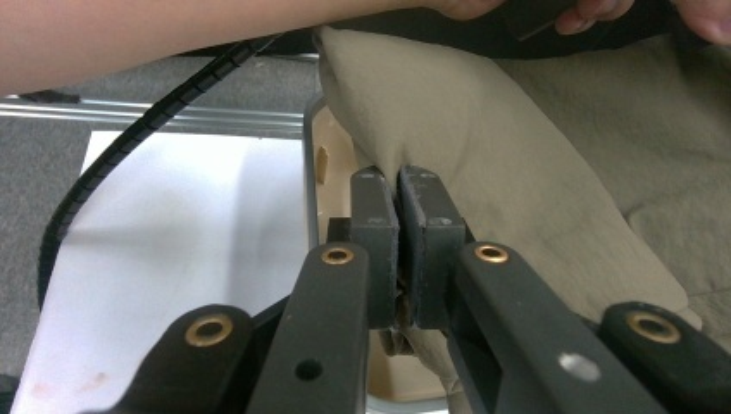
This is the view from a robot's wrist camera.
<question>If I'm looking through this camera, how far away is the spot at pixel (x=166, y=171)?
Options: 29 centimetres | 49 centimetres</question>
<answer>29 centimetres</answer>
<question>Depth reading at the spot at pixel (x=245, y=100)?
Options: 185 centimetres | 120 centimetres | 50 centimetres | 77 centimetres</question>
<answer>120 centimetres</answer>
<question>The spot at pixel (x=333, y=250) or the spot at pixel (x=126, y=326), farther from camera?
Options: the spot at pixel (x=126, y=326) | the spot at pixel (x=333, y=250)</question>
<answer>the spot at pixel (x=126, y=326)</answer>
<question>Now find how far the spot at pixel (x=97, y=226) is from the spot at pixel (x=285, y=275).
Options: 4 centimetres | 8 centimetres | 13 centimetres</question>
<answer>13 centimetres</answer>
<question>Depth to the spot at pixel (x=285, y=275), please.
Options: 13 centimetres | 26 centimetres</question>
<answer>26 centimetres</answer>
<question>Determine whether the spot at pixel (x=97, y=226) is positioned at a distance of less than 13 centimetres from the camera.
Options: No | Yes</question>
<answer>No</answer>
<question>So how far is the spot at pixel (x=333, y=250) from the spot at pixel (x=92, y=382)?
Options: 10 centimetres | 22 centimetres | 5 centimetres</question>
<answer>22 centimetres</answer>
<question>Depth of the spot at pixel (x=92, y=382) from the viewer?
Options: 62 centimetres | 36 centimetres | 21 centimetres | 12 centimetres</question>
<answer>21 centimetres</answer>
